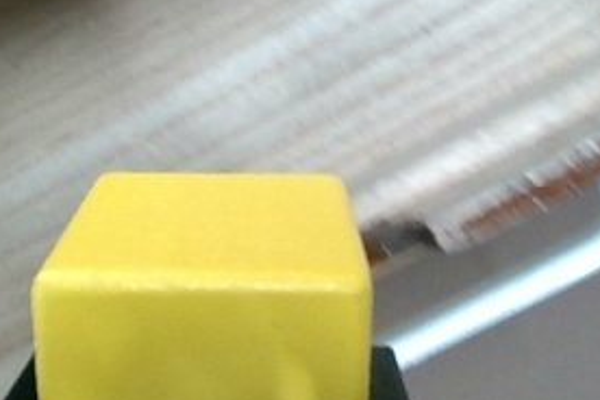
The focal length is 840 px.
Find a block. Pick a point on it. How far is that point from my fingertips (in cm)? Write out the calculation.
Where the fingertips would meet: at (221, 392), depth: about 16.4 cm
Block: at (201, 298), depth: about 12.2 cm
Forward = object depth - fingertip depth = 12.2 - 16.4 = -4.2 cm
Right of the fingertips: about 0.0 cm
Down from the fingertips: about -2.9 cm
Total distance = sqrt(forward^2 + right^2 + down^2) = sqrt((-4.2)^2 + 0.0^2 + (-2.9)^2) = 5.1 cm
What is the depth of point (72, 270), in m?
0.12
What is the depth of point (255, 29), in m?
0.28
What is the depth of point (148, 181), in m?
0.17
